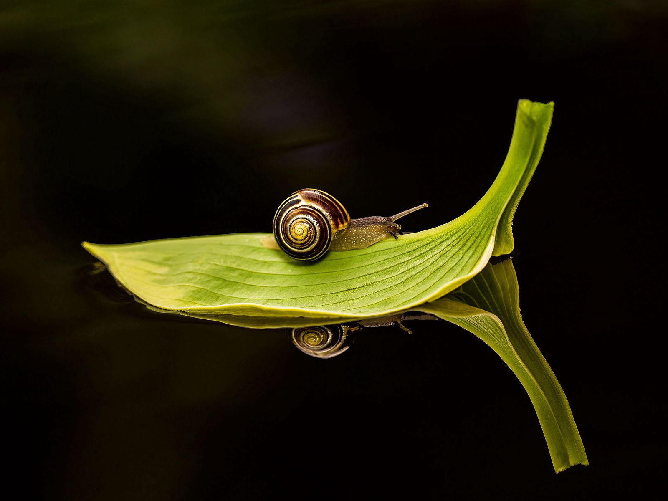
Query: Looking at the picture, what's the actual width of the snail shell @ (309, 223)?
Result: 0.8 inches
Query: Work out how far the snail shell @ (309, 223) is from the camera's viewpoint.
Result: 6.5 inches
